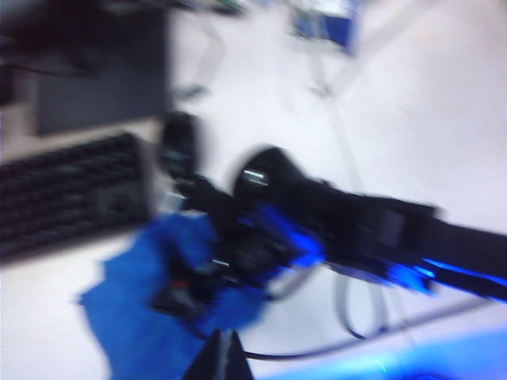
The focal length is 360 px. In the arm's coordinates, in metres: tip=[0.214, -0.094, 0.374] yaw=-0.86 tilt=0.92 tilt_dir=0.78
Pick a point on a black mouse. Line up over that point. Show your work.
Black mouse: pixel (181, 138)
Going straight down, the gripper lands at: (277, 346)
Offset right in the image ≈ -0.131 m
Offset up in the image ≈ 0.258 m
Image right, in the arm's axes = (cos(yaw), sin(yaw)) = (cos(-0.86), sin(-0.86)) = (0.652, -0.758)
Image up, in the arm's axes = (-sin(yaw), cos(yaw)) = (0.758, 0.652)
Move = offset right × image right + offset up × image up = -0.131 × (0.652, -0.758) + 0.258 × (0.758, 0.652) = (0.110, 0.268) m
Goal = tip + move = (0.214, -0.094) + (0.110, 0.268) = (0.324, 0.174) m
Distance to move = √(0.110² + 0.268²) = 0.290 m
Lined up to begin with (within 0.02 m)? 0.290 ≥ 0.02, so no
